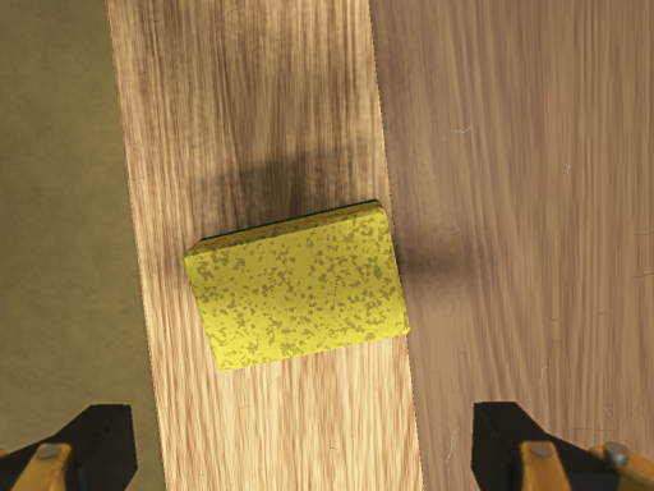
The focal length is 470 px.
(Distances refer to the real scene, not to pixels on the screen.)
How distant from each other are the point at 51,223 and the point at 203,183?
114.2 centimetres

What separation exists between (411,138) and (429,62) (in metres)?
0.036

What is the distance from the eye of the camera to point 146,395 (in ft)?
4.273

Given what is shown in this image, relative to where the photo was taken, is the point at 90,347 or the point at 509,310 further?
the point at 90,347

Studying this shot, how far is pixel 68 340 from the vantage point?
126.7cm

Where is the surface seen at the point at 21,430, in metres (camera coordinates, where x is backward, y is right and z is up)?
(-1.339, -0.873, -0.527)

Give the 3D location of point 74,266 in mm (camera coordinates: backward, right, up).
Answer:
(-1214, -653, -55)

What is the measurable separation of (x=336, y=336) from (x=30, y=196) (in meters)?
1.217

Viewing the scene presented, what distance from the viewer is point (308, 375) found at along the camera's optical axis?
0.263m

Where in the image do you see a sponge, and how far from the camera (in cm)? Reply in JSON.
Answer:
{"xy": [298, 285], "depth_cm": 21.9}

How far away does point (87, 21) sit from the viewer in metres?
1.069

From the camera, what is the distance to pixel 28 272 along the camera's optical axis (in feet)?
4.008

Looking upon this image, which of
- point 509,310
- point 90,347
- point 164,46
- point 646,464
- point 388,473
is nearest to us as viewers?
point 646,464

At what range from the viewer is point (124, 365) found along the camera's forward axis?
128.1cm

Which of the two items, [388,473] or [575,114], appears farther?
[388,473]

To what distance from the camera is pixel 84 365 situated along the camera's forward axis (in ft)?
4.211

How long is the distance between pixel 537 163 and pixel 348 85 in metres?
0.100

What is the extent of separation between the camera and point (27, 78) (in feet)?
3.618
